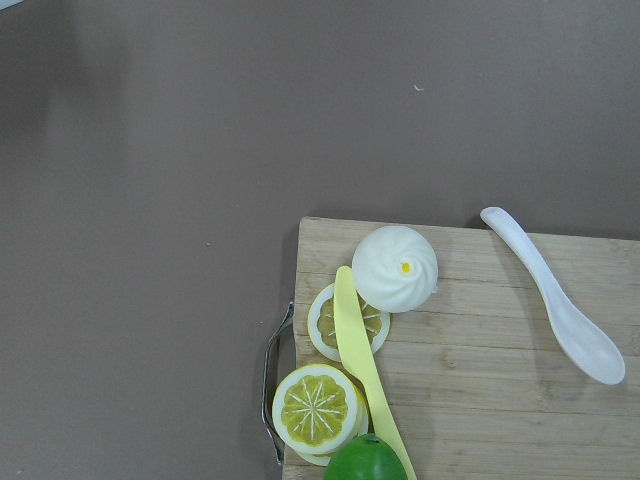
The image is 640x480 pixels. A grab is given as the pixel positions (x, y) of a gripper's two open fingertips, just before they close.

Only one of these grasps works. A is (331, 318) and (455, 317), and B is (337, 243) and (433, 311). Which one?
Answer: B

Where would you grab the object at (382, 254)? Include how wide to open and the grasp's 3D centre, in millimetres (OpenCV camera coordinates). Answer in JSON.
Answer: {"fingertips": [[379, 213], [403, 326]], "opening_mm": 78, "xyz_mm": [48, 18, 318]}

